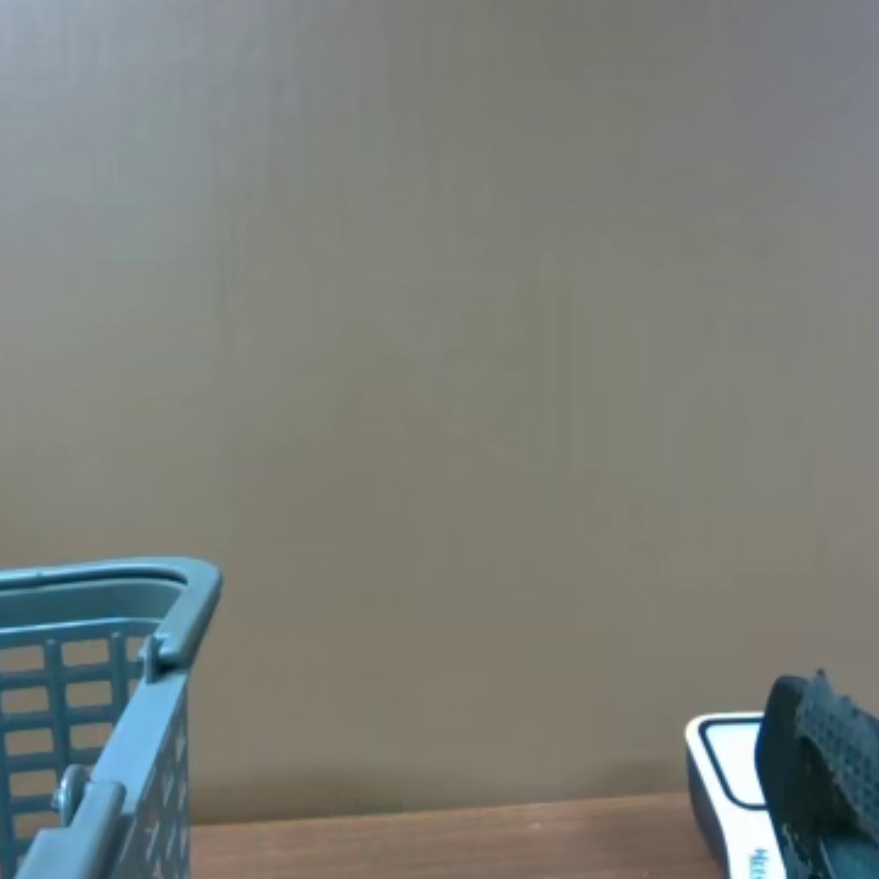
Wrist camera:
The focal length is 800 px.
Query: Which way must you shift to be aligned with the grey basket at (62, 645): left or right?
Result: left
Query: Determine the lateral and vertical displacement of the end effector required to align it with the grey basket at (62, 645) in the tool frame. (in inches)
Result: 6.5 in left, then 8.4 in down
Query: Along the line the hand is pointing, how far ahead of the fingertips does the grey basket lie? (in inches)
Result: 10.3 in
